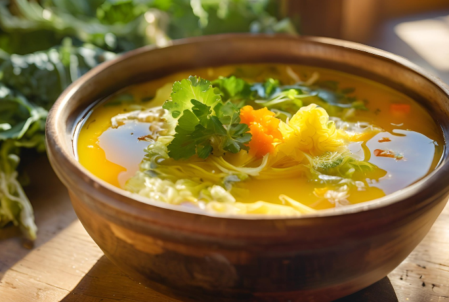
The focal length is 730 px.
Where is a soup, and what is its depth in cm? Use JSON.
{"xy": [259, 140], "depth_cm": 29.9}
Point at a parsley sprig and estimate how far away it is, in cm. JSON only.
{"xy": [203, 121], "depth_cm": 29.1}
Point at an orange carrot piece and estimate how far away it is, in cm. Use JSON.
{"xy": [261, 130], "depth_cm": 30.0}
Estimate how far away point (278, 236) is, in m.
0.234
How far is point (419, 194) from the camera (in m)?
0.246
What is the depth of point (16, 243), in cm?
32.8
